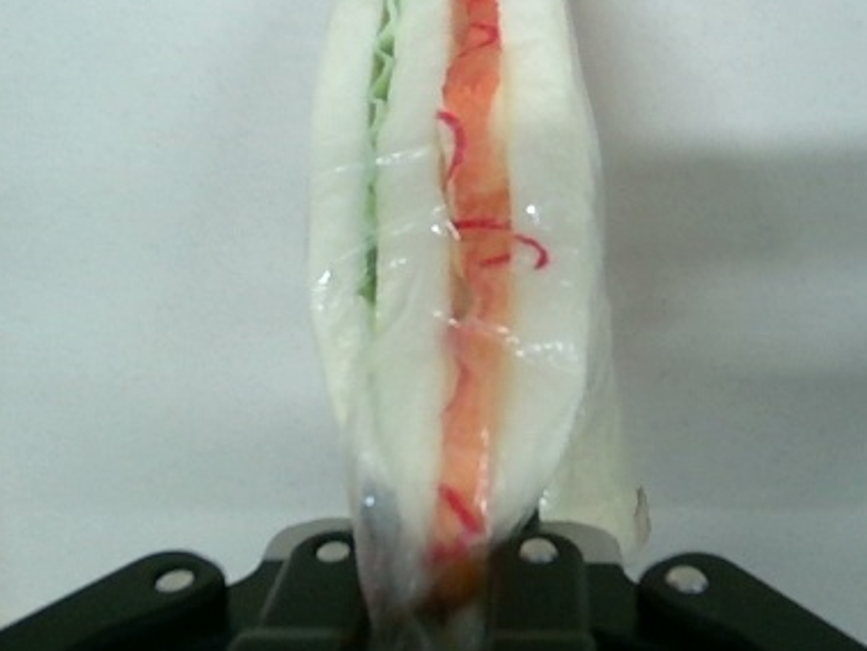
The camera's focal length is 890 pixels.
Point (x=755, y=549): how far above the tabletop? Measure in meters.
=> It's 0.000 metres up.
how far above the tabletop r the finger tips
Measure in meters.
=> I'd estimate 0.087 metres.
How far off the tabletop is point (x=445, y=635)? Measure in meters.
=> It's 0.137 metres up.
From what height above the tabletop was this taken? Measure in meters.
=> It's 0.234 metres up.
